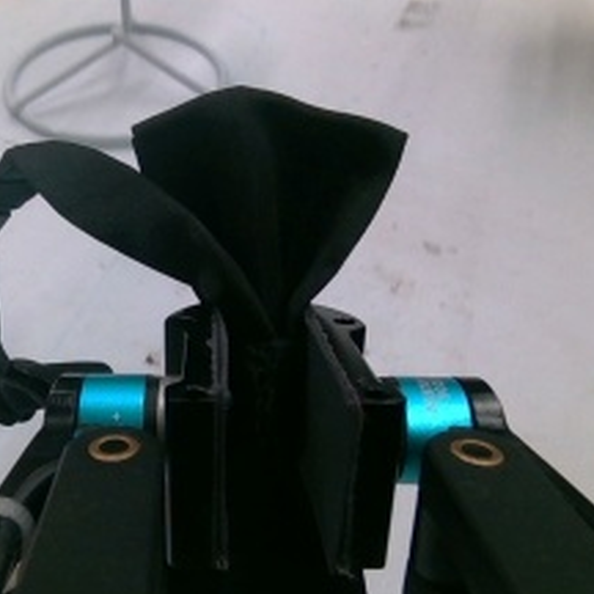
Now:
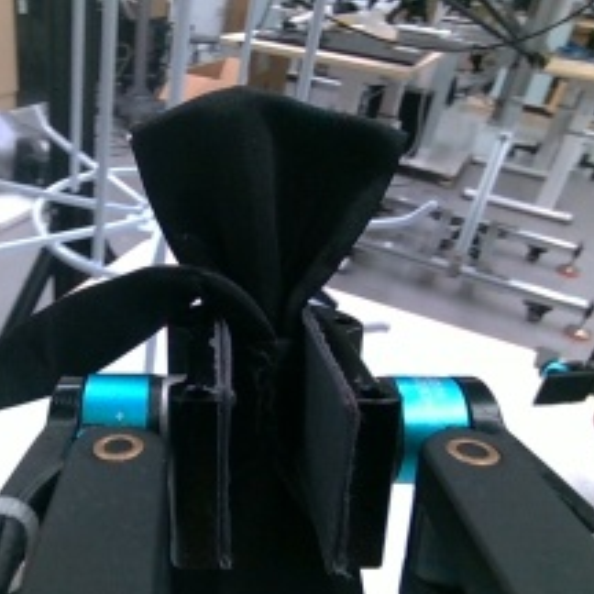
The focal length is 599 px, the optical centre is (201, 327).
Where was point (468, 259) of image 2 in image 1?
out of view
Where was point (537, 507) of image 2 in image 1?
on the gripper
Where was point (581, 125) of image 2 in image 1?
out of view
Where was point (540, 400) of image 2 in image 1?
out of view
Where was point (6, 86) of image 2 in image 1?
out of view
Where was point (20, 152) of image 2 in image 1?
out of view
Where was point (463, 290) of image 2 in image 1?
out of view
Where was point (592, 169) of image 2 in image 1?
out of view
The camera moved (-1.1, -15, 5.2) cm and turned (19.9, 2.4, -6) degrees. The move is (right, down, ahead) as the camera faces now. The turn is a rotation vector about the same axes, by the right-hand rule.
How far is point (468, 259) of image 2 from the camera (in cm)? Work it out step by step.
Same point in image 1: out of view, so can't triangulate
Estimated depth ≈ 213.1 cm
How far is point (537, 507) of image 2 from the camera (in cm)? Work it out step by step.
Same point in image 1: it moves with the camera, so can't triangulate
Estimated depth ≈ 6.0 cm
